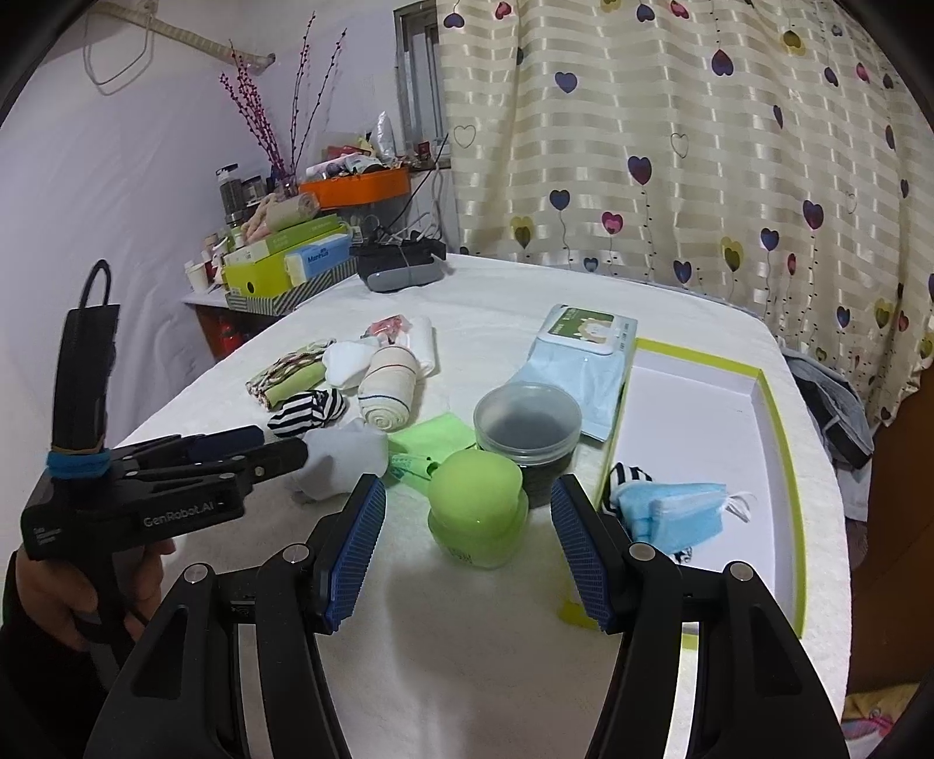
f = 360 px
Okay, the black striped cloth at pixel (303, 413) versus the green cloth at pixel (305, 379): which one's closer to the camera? the black striped cloth
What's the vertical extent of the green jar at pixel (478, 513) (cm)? roughly 5.8 cm
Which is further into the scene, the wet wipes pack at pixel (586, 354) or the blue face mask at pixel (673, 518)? the wet wipes pack
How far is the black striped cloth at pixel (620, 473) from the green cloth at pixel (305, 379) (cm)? roughly 31.4 cm
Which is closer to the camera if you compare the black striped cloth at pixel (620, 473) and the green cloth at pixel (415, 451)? the black striped cloth
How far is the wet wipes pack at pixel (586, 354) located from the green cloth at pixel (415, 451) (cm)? roughly 15.3 cm
